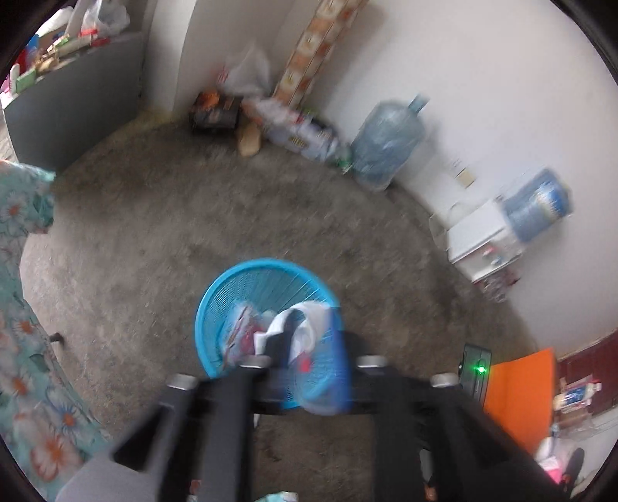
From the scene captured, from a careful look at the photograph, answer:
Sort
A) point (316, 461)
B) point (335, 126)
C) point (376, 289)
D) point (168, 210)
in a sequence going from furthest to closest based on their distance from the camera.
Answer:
point (335, 126), point (376, 289), point (168, 210), point (316, 461)

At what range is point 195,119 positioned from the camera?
69.5 centimetres

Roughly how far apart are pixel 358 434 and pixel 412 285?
596 mm

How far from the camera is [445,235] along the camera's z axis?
119.5 centimetres

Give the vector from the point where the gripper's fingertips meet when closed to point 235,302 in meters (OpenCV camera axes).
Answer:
(-0.146, 0.051, 0.322)

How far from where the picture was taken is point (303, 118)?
91.0cm

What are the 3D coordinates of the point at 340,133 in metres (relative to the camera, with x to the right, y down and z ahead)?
(0.159, -0.644, 1.091)

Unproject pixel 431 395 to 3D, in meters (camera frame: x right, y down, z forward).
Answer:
(0.042, 0.047, 0.064)

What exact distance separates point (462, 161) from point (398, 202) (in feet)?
1.400

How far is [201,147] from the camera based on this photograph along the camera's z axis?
0.749 m

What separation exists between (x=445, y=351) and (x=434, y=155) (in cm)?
93.0

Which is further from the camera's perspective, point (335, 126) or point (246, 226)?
point (335, 126)

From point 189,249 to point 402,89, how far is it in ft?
3.590

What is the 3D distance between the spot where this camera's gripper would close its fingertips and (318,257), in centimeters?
62.7

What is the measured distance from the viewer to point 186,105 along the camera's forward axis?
754 millimetres

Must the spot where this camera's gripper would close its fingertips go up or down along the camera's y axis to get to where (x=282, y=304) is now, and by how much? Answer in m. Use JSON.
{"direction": "down", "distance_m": 0.060}

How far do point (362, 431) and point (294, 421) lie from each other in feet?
0.734

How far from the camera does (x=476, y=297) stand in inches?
43.32

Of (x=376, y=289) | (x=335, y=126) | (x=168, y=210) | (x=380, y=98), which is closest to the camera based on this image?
(x=168, y=210)

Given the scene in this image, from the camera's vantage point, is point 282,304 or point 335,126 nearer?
point 282,304

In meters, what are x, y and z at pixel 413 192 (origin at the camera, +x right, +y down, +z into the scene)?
(0.581, -0.372, 1.206)

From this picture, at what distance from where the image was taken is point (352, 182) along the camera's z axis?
3.305 feet

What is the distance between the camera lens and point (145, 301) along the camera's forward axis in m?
0.480

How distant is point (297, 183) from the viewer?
0.864m

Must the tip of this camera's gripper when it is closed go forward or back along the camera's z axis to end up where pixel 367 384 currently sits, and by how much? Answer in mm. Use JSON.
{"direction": "back", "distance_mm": 56}

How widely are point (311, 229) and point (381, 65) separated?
2.775 feet

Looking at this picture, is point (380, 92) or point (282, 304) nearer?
point (282, 304)
